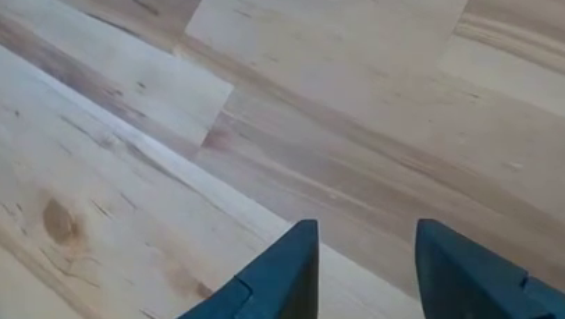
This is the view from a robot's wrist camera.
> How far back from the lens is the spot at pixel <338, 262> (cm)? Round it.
19 centimeters
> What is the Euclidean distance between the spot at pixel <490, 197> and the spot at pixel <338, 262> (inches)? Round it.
3 inches
